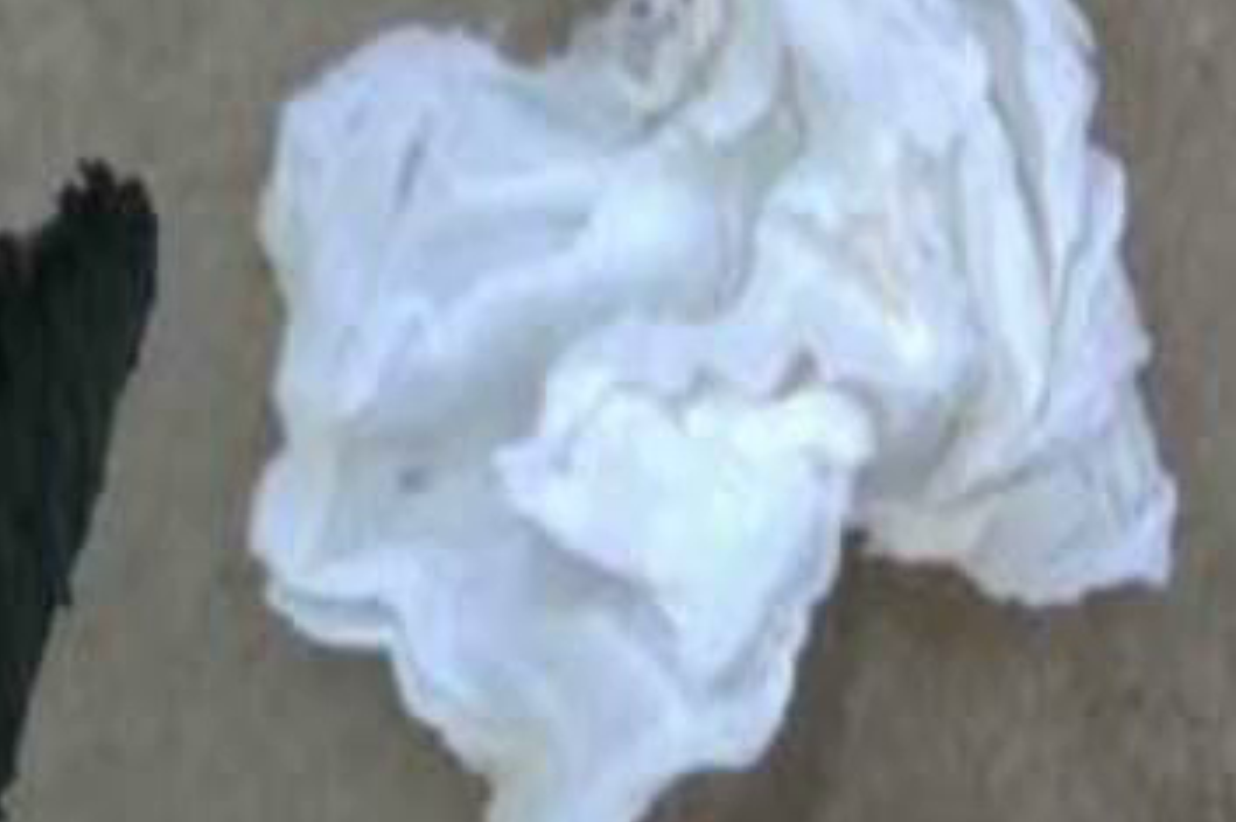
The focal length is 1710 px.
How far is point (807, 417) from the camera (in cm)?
19.5
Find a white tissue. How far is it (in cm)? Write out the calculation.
Pixel: (744, 281)
Opposite edges: (259, 487), (1083, 23)
Apparent span = √((1083 − 259)² + (487 − 23)²) = 946 px
Real span ≈ 11.3 cm
Depth = focal length × real span / apparent span = 1710 × 11.3 / 946 = 20.4 cm
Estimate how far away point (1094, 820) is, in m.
0.20
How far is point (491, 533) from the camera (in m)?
0.20
